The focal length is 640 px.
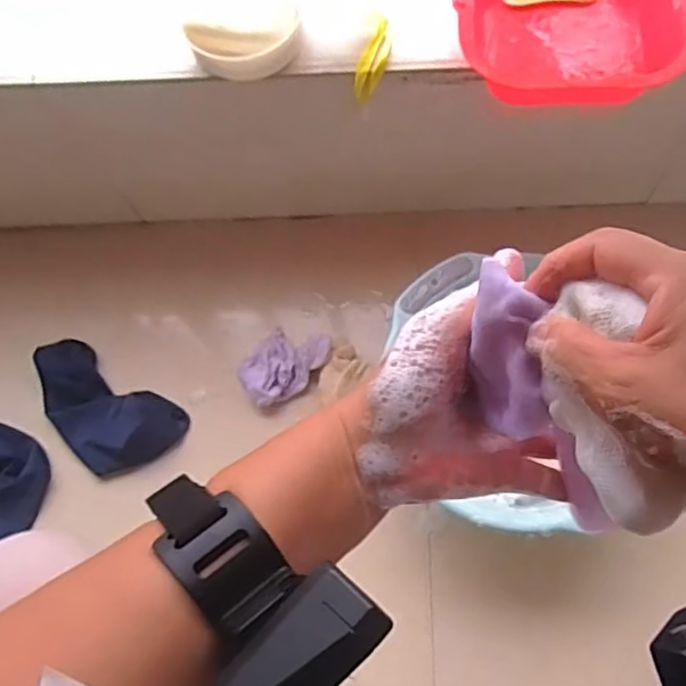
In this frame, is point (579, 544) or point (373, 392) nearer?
point (373, 392)

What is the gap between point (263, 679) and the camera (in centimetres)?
21.7

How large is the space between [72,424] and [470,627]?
18.76 inches

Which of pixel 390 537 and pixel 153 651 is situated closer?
pixel 153 651

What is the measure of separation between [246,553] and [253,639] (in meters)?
0.03

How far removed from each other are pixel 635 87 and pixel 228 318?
2.068ft

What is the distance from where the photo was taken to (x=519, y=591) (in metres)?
0.60

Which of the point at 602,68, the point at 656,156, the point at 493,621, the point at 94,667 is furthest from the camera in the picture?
the point at 656,156

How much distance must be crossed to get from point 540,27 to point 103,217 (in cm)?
56.0

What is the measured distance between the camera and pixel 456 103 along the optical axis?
73.4 cm

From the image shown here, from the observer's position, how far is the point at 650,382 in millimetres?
205

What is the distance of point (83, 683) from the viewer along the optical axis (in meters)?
0.22

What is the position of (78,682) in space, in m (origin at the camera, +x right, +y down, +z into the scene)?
(-0.090, 0.116, 0.221)

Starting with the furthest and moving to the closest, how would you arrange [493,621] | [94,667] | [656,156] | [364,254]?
[364,254]
[656,156]
[493,621]
[94,667]

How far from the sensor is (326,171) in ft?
2.60

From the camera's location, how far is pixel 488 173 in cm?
79.5

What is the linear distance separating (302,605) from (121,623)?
6.4cm

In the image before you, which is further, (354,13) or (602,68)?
(354,13)

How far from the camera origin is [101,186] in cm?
80.6

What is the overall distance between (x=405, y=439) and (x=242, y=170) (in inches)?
22.28

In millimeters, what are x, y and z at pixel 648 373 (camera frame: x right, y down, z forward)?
(104, 10, 206)

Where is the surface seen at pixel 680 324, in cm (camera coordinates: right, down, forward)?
(11.6, -0.7, 20.8)

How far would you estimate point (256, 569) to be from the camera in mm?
246
